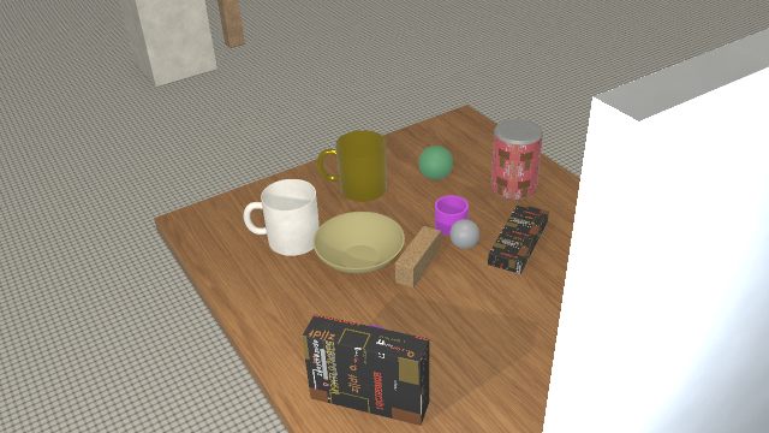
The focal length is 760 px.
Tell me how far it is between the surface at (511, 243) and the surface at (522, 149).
Approximately 0.153 meters.

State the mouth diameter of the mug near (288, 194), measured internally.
Approximately 0.077 meters.

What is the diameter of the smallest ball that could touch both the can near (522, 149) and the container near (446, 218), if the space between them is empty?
Approximately 0.081 meters.

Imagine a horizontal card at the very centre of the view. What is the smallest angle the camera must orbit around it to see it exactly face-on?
Approximately 53°.

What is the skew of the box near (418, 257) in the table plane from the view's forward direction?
Approximately 29°.

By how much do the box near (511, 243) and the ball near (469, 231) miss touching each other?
Approximately 0.025 meters.

